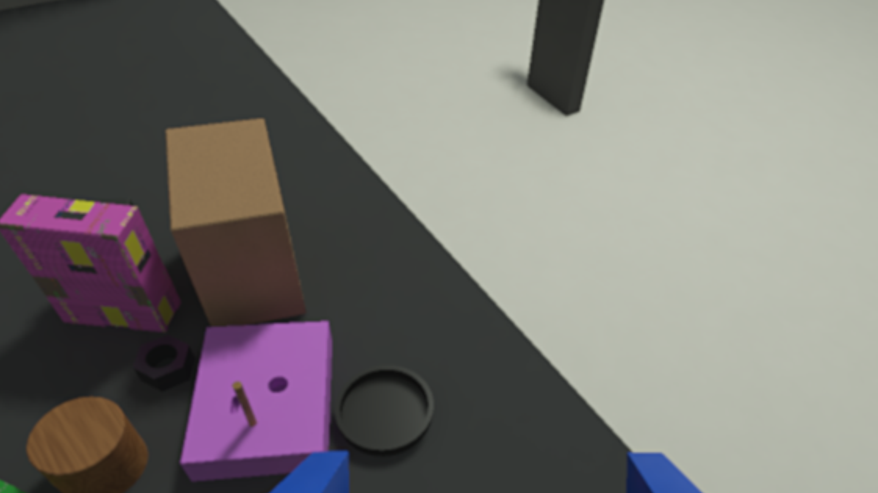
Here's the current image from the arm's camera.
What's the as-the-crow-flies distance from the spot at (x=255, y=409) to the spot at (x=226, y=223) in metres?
0.10 m

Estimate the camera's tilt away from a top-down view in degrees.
45 degrees

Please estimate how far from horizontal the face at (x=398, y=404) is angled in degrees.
0 degrees

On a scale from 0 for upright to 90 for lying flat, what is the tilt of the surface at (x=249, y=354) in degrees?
90 degrees

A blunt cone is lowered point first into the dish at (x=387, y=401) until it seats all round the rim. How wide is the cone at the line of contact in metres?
0.05 m

